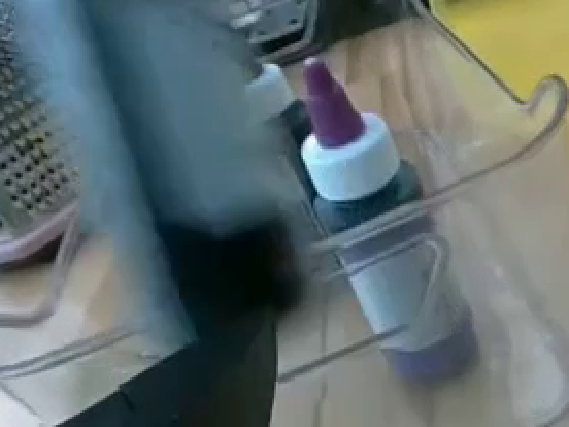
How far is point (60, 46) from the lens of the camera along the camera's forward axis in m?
0.110

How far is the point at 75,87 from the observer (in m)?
0.110

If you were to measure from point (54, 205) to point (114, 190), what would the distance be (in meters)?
0.351

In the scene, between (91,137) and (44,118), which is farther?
(44,118)

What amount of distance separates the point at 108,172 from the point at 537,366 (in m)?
0.172

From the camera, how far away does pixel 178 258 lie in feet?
0.362

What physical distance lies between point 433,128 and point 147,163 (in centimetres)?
29.8

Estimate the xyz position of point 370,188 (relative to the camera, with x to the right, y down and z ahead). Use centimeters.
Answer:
(2.6, -0.7, 19.6)

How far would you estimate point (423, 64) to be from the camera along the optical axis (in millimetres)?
458

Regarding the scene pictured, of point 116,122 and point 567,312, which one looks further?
point 567,312

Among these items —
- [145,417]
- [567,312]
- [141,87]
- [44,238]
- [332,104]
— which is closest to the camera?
[145,417]

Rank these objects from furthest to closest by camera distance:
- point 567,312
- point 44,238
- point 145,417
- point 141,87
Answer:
point 44,238, point 567,312, point 141,87, point 145,417

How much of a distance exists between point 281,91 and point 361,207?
0.086 m

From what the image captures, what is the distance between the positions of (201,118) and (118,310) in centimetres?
27.5

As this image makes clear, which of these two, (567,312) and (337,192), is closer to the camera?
(337,192)

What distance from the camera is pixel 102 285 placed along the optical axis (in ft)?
1.302

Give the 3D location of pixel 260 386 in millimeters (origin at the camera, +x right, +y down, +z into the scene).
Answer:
(-3, 24, 94)

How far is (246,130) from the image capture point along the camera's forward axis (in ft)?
0.378

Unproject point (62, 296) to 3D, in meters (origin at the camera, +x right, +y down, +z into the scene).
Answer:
(-0.124, 0.047, 0.404)

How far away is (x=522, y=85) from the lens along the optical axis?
0.310 metres

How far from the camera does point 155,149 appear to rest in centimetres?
10.7

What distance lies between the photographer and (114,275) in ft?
1.314
